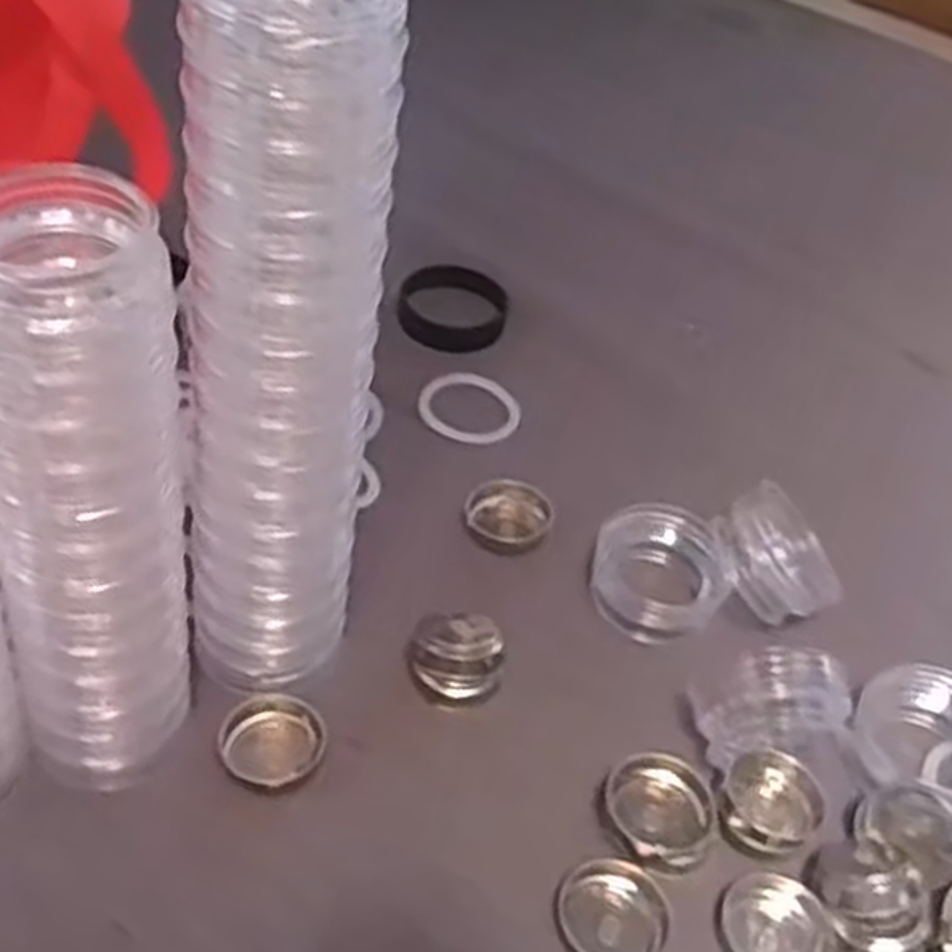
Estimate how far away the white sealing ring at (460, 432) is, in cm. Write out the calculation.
Edges: (416, 409), (521, 409)
Physical size ~ 6.2 cm
Size in pixels = 521 - 416 = 105 px
Focal length ~ 1210 px
Distance = focal length * physical size / size in pixels = 1210 * 6.2 / 105 = 71.4 cm
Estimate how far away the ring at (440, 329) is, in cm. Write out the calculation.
Edges: (396, 307), (509, 307)
Physical size ~ 7.2 cm
Size in pixels = 509 - 396 = 113 px
Distance = focal length * physical size / size in pixels = 1210 * 7.2 / 113 = 77.1 cm
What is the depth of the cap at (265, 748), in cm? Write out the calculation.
Edges: (217, 742), (326, 742)
Physical size ~ 4.8 cm
Size in pixels = 326 - 217 = 109 px
Distance = focal length * physical size / size in pixels = 1210 * 4.8 / 109 = 53.3 cm
